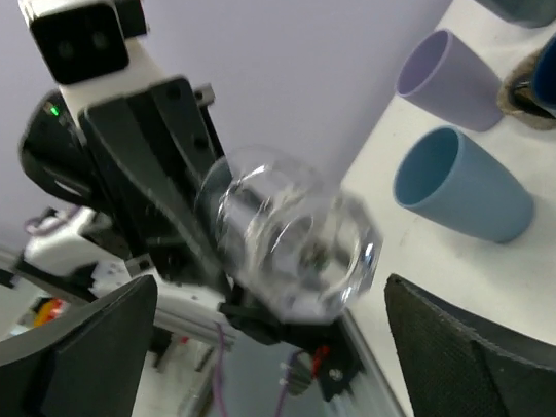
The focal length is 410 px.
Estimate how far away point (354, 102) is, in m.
0.737
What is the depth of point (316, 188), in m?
0.145
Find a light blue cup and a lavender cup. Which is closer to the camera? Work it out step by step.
Light blue cup: at (450, 182), depth ~ 30.8 cm
Lavender cup: at (445, 79), depth ~ 40.0 cm
Depths: 30.8 < 40.0
Answer: light blue cup
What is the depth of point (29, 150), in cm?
27.1
